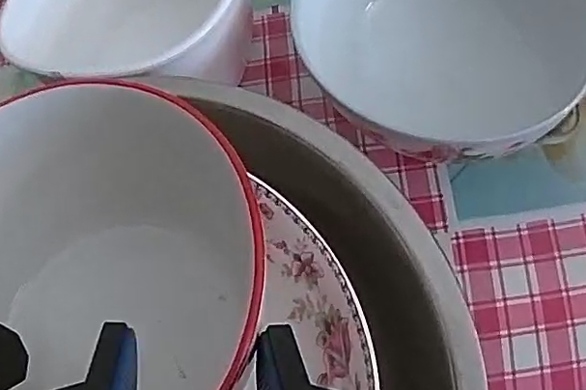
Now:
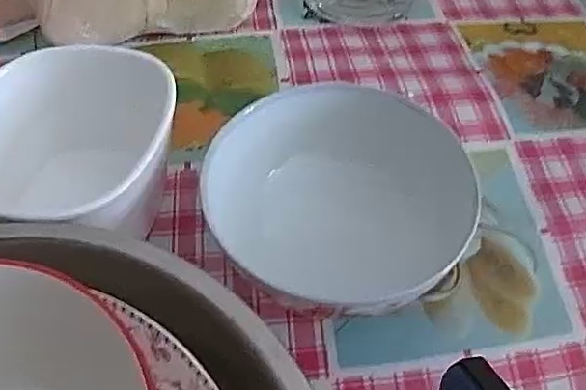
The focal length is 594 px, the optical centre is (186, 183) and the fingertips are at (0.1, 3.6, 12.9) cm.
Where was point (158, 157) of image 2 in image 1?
out of view
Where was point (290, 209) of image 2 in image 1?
[393, 44]
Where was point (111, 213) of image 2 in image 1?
[196, 58]
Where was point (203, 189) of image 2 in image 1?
[295, 29]
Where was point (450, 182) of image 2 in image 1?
[564, 9]
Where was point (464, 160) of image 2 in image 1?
out of view
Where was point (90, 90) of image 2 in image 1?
out of view
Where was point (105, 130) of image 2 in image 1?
out of view
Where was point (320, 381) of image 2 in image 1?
[439, 234]
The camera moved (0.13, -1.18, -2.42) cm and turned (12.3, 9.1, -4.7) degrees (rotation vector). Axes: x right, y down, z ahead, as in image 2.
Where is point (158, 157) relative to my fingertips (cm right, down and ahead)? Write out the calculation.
Same point in image 1: out of view, so can't triangulate
Depth by eye ≈ 25.0 cm
Right of the camera = (x - centre x) * depth / focal length = (158 - 186) * 25.0 / 594 = -1.2 cm
Down from the camera = (y - centre y) * depth / focal length = (157 - 183) * 25.0 / 594 = -1.1 cm
Offset = (right, down, depth) - fingertips = (-1.2, -1.1, 25.0) - (0.1, 3.6, 12.9) = (-1.3, -4.7, 12.1) cm
Would the fingertips close on that exact spot? no
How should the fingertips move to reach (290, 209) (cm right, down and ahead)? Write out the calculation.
Same point in image 1: (393, 44)
Lens distortion: too large to triangulate
Depth by eye ≈ 25.9 cm
Right of the camera = (x - centre x) * depth / focal length = (290 - 186) * 25.9 / 594 = 4.5 cm
Down from the camera = (y - centre y) * depth / focal length = (209 - 183) * 25.9 / 594 = 1.1 cm
Offset = (right, down, depth) - fingertips = (4.5, 1.1, 25.9) - (0.1, 3.6, 12.9) = (4.4, -2.5, 13.0) cm
Would the fingertips close on that exact spot? no
